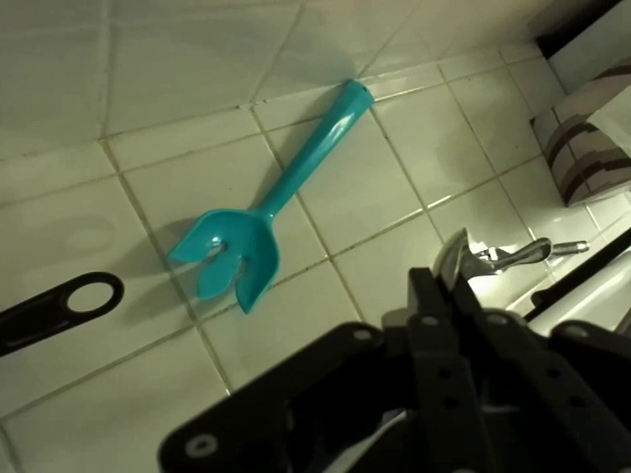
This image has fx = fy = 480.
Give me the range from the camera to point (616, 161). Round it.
0.45 metres
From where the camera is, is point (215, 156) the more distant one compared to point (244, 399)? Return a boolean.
true
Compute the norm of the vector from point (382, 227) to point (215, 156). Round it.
0.14 metres
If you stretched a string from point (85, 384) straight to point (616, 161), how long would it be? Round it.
0.49 metres
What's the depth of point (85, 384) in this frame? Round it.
0.28 metres
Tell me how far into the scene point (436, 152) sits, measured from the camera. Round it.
0.46 metres
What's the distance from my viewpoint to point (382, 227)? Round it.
0.40 metres
